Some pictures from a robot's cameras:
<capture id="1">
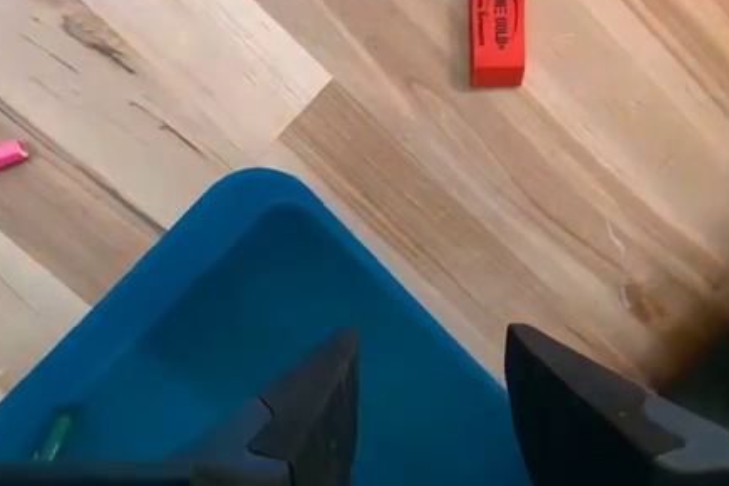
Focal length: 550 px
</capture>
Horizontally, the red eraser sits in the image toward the right.
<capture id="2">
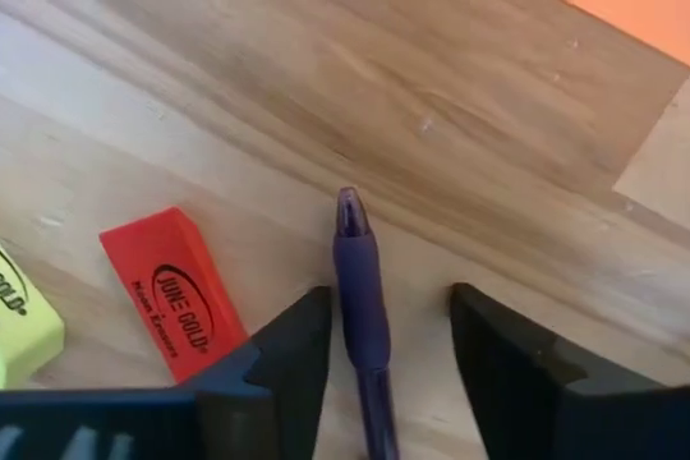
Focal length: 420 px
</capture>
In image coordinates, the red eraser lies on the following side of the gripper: left.
